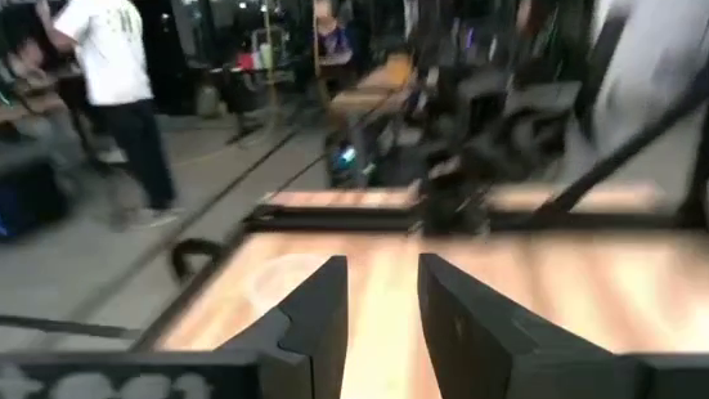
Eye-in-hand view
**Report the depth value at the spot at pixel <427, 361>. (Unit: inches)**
18.3 in

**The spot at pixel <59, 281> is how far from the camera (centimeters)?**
222.5 cm

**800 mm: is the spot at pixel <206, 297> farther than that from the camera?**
no

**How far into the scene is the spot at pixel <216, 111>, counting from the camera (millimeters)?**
4533 mm

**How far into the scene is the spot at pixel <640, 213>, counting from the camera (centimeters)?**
69.5 cm

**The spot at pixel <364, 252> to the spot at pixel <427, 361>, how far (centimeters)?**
25.7 cm

